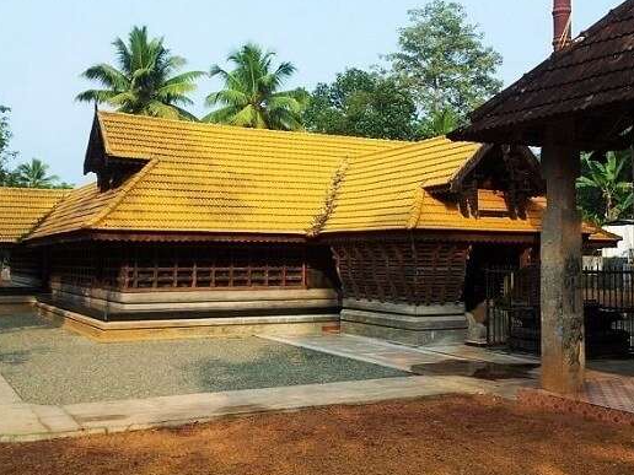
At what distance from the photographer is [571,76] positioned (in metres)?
8.52

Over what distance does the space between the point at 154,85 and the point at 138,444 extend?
33.7 meters

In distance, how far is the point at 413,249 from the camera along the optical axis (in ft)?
49.0

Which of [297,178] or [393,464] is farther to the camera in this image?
[297,178]

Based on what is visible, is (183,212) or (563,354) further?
(183,212)

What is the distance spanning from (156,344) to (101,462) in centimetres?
942

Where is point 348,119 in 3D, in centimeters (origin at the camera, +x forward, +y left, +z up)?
(4265, -183, 689)

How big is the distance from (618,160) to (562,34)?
28.6 meters

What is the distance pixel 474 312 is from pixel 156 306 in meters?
7.21

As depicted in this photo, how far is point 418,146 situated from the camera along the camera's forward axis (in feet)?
58.7

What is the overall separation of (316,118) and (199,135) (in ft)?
92.5

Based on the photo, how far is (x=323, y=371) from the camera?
1172cm

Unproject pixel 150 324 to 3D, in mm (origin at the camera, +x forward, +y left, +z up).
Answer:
(16463, 3775, -1977)

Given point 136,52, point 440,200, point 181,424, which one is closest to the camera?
point 181,424

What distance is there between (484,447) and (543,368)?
2.38 meters

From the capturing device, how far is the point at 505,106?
29.6 ft

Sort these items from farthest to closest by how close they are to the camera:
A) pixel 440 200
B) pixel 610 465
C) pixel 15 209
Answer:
pixel 15 209 → pixel 440 200 → pixel 610 465

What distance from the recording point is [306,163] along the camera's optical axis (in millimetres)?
20536

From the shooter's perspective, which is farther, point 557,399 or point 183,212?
point 183,212

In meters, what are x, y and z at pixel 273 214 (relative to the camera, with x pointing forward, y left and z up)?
(18.03, 1.08, 0.58)

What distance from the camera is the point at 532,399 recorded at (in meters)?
8.82

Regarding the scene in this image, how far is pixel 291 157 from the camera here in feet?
67.4

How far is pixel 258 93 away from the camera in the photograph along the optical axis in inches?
1528
